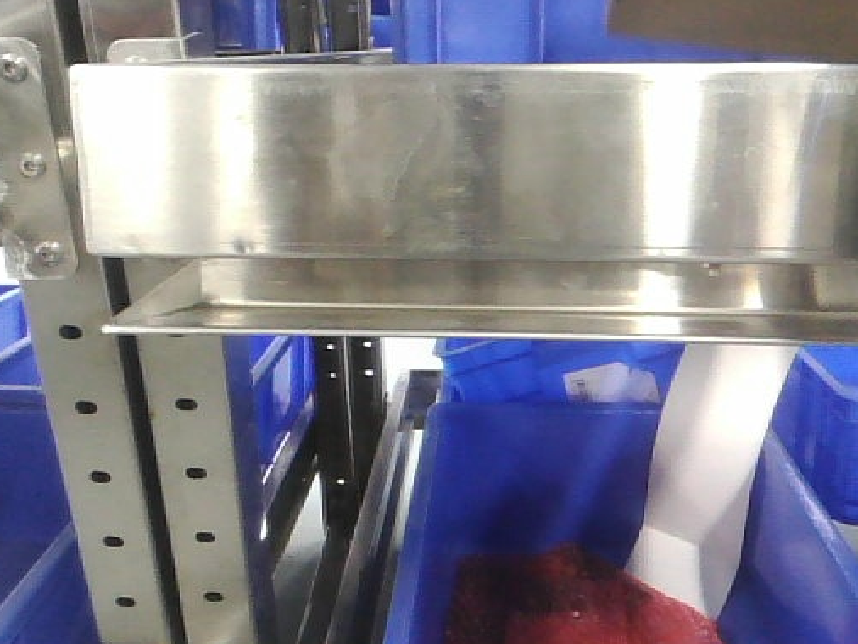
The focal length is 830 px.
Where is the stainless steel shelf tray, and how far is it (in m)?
(697, 202), 0.293 m
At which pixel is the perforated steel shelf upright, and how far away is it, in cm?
(146, 463), 50.4 cm
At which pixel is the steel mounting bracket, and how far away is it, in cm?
(12, 109), 42.0 cm
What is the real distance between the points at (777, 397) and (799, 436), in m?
0.318
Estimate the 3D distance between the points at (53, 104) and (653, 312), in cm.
31.1
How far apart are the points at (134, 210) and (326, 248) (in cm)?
7.1
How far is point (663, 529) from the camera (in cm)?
91.1
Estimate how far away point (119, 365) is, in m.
0.478
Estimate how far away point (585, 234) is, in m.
0.297
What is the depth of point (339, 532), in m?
1.315
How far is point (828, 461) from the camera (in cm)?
101.6
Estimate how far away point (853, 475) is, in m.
0.977
